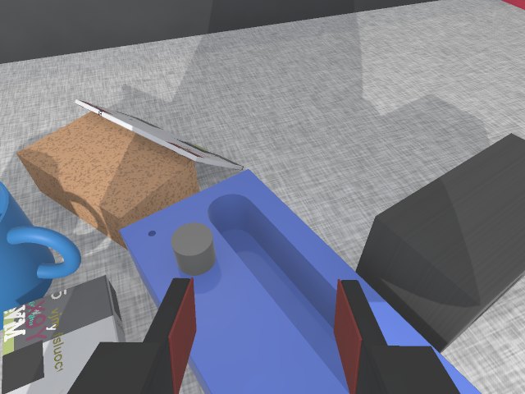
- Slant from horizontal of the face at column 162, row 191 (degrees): 89
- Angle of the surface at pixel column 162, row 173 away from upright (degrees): 90
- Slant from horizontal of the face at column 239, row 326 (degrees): 0
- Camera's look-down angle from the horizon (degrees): 46
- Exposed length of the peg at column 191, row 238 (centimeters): 1.9
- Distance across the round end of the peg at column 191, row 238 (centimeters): 2.1
